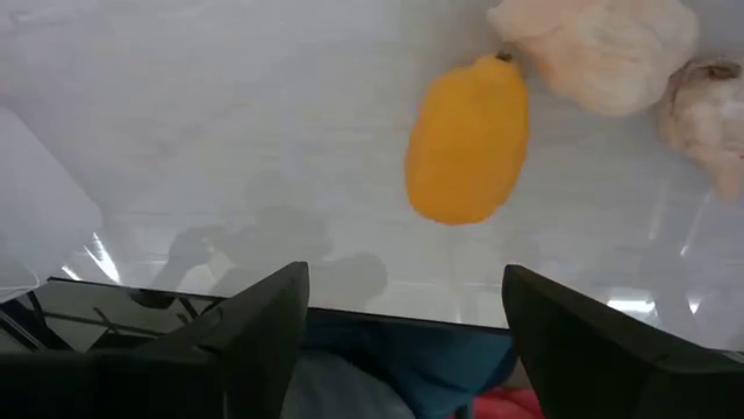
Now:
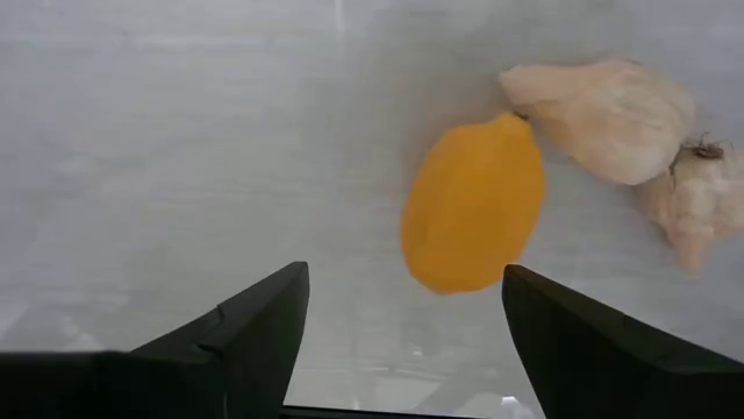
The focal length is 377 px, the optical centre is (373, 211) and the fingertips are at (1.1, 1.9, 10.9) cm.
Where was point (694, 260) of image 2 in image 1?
[724, 186]
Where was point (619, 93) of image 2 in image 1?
[596, 24]
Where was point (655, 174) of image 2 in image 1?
[642, 106]
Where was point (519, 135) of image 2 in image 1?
[497, 78]
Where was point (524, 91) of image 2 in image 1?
[508, 28]
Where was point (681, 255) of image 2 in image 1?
[716, 181]
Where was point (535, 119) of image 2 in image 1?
[524, 55]
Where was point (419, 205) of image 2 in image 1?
[413, 148]
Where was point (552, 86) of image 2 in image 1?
[533, 21]
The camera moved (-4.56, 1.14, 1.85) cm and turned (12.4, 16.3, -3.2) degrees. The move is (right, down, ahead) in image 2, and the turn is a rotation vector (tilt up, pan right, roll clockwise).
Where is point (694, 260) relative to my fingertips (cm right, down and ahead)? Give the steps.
Same point in image 1: (724, 186)
Lens distortion: small
Corrected for the turn = (724, 186) rotated by (-12.4, -16.3, 3.2) degrees = (564, 279)
Parallax in x = 564 - 694 = -130 px
Pixels from centre = 564 - 373 = 191 px
Depth = (focal length · move right - pixels from centre · move ahead) / parallax = (377 · (-4.56) - 191 · 1.85) / (-130) = (-1719.12 - 353.35) / (-130) = -2072.47 / (-130) = 15.9 cm
Right of the camera ≈ 13.7 cm
Down from the camera ≈ 2.1 cm
Offset = (right, down, depth) - fingertips = (13.7, 2.1, 15.9) - (1.1, 1.9, 10.9) = (12.6, 0.2, 5.0) cm
Between the fingers? no
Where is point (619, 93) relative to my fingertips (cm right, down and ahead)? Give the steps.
Same point in image 1: (596, 24)
Lens distortion: small
Corrected for the turn = (596, 24) rotated by (-12.4, -16.3, 3.2) degrees = (465, 139)
Parallax in x = 465 - 619 = -154 px
Pixels from centre = 465 - 373 = 92 px
Depth = (focal length · move right - pixels from centre · move ahead) / parallax = (377 · (-4.56) - 92 · 1.85) / (-154) = (-1719.12 - 170.2) / (-154) = -1889.32 / (-154) = 12.3 cm
Right of the camera = (x - centre x) · depth / focal length = (619 - 373) · 12.3 / 377 = 8.0 cm
Down from the camera = (y - centre y) · depth / focal length = (93 - 211) · 12.3 / 377 = -3.8 cm
Offset = (right, down, depth) - fingertips = (8.0, -3.8, 12.3) - (1.1, 1.9, 10.9) = (6.9, -5.7, 1.4) cm
Between the fingers? no
